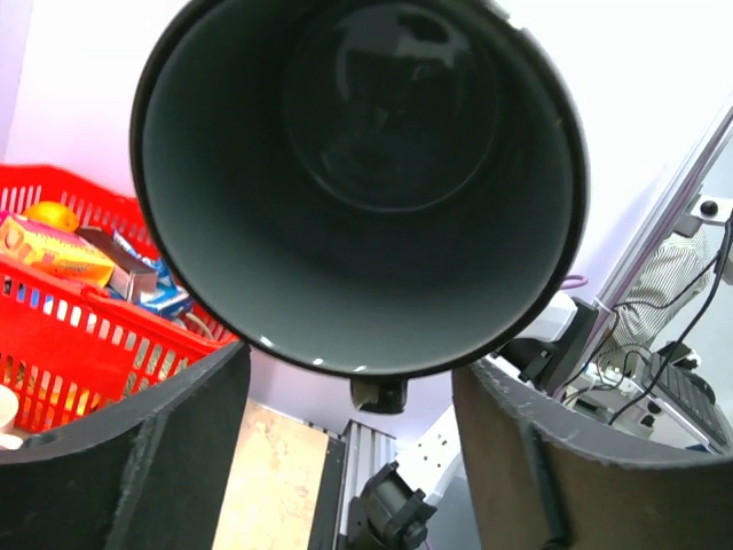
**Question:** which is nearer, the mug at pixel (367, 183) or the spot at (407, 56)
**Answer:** The spot at (407, 56)

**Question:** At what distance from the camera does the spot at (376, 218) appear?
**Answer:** About 0.167 meters

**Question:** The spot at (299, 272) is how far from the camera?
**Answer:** About 0.142 meters

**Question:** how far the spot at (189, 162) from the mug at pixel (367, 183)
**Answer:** About 0.068 meters

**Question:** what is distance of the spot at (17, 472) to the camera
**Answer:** About 0.050 meters

